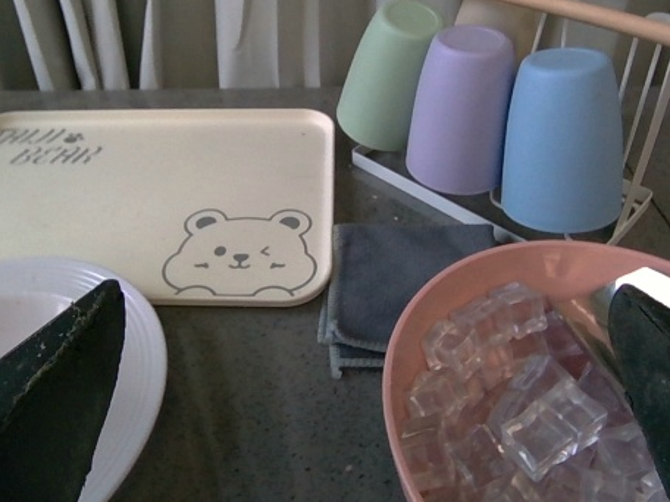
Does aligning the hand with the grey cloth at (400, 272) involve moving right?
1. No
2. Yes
2
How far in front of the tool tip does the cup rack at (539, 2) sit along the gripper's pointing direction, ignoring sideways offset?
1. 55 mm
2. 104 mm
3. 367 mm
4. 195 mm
3
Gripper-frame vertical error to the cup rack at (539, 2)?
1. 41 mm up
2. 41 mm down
2
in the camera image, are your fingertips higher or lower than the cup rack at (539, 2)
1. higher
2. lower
2
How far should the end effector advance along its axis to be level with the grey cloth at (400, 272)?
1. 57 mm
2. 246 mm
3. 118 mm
2
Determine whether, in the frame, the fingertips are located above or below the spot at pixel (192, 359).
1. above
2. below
1
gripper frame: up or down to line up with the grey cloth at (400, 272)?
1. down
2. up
1
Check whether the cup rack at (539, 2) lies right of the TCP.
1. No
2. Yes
2
